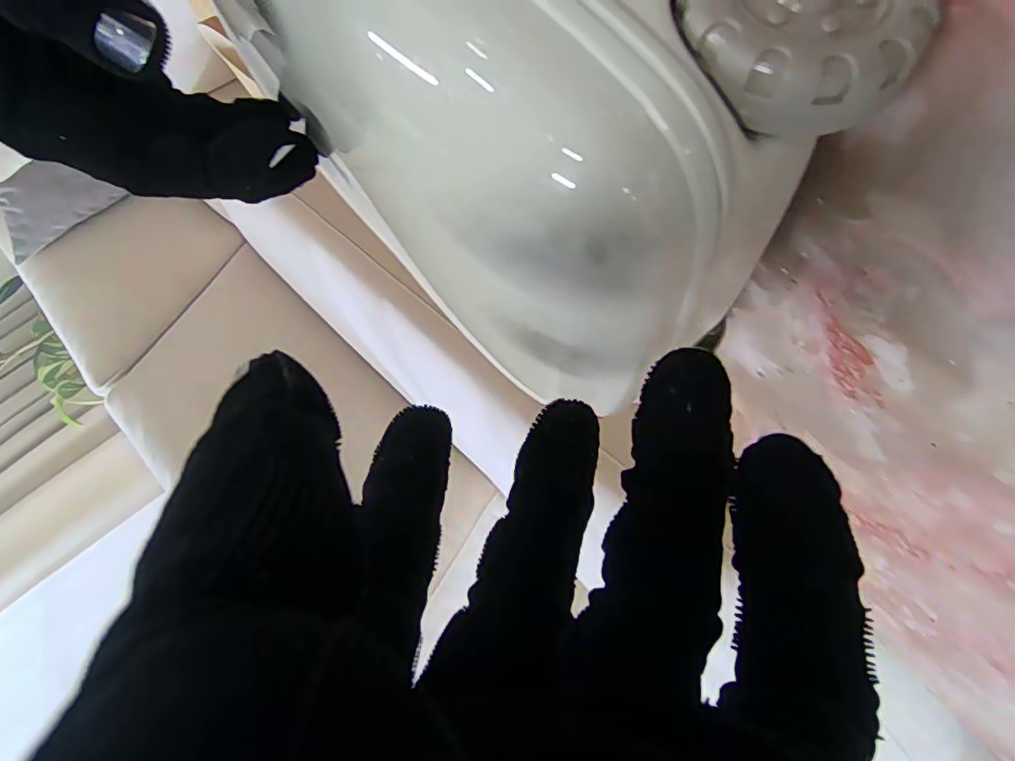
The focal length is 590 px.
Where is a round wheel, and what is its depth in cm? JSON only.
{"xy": [809, 61], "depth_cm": 12.5}
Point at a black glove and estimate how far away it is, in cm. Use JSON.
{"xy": [83, 115], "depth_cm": 19.4}
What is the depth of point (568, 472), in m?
0.134
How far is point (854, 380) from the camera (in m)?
0.245
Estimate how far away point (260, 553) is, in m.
0.065
